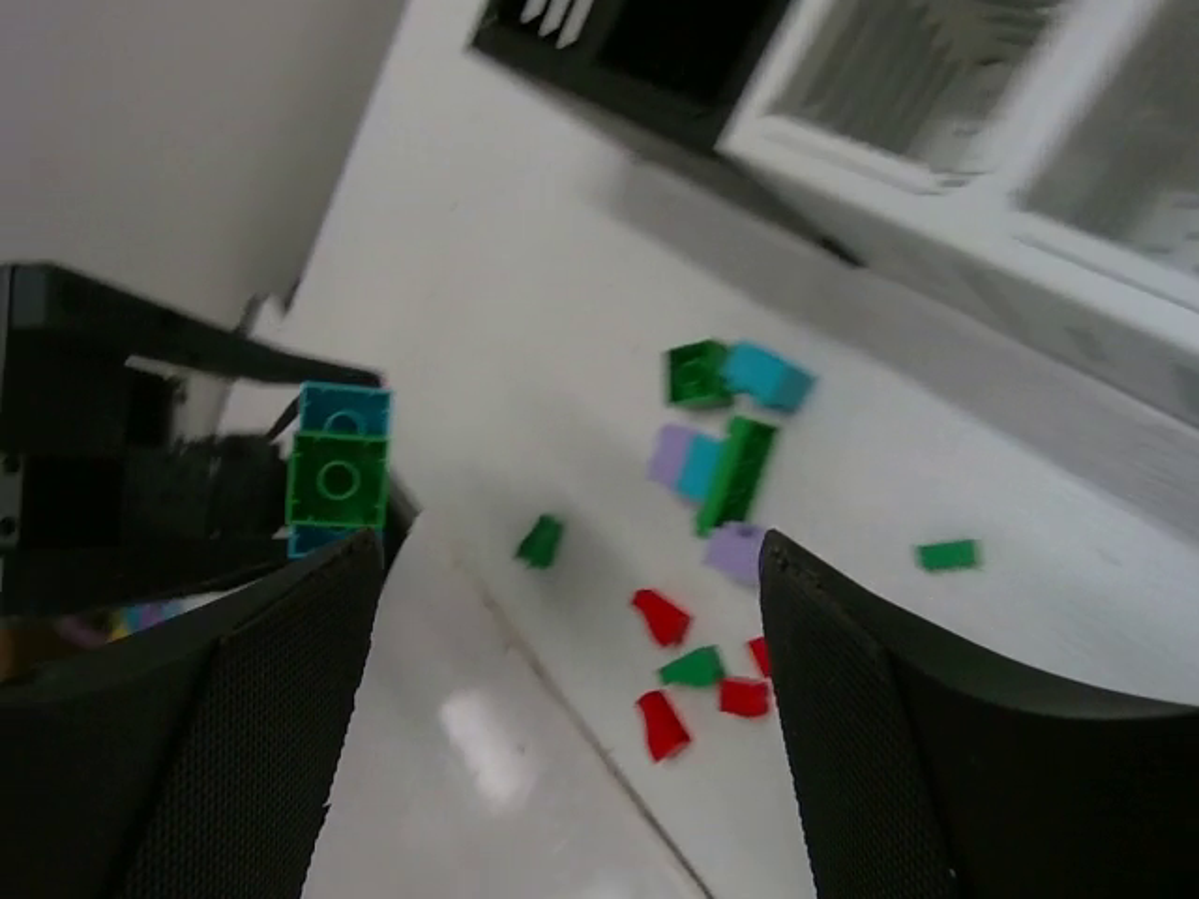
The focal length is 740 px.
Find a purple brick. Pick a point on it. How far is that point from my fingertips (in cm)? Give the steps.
Where the fingertips would meet: pixel (568, 542), depth ≈ 14.9 cm
Purple brick: pixel (735, 547), depth ≈ 35.1 cm
Ahead = object depth - fingertip depth = 35.1 - 14.9 = 20.2 cm
Right of the fingertips ≈ 7.1 cm
Down from the fingertips ≈ 2.5 cm
Distance = √(ahead² + right² + down²) = √(20.2² + 7.1² + 2.5²) = 21.6 cm
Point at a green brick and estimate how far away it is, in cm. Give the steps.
Location: (334, 469)
Opposite edges: (289, 480), (386, 480)
Size in pixels = 386 - 289 = 97 px
True size ≈ 3.2 cm
Distance = focal length × true size / size in pixels = 740 × 3.2 / 97 = 24.4 cm
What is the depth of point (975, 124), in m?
0.305
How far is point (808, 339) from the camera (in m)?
0.370
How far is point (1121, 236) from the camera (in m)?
0.257
